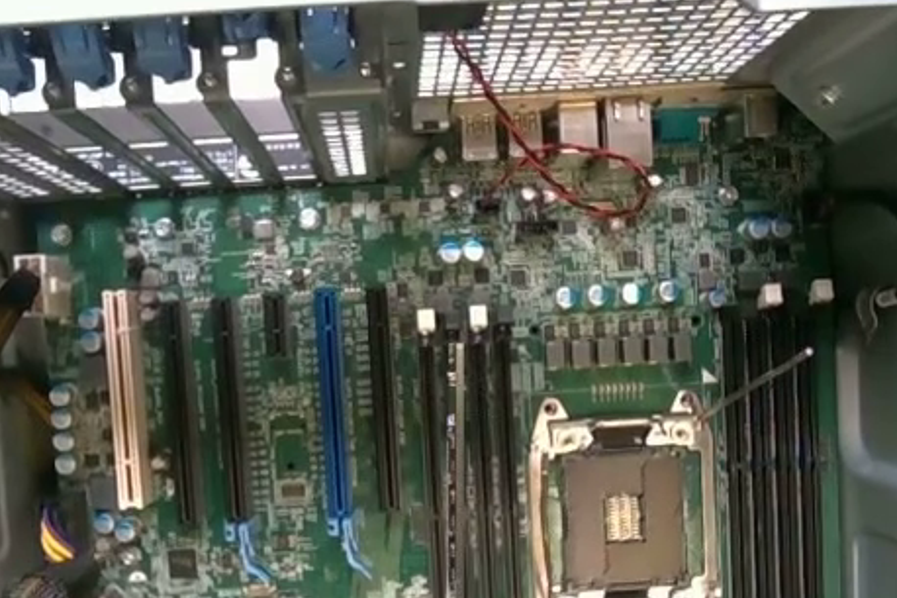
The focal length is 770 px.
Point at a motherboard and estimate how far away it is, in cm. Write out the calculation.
Pixel: (371, 424)
Endpoints: (59, 476), (833, 447)
Size in pixels = √((833 - 59)² + (476 - 447)²) = 775 px
Real size ≈ 31.9 cm
Depth = focal length × real size / size in pixels = 770 × 31.9 / 775 = 31.7 cm
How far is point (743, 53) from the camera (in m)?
0.250
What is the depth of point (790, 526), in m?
0.318
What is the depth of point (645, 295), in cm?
31.5
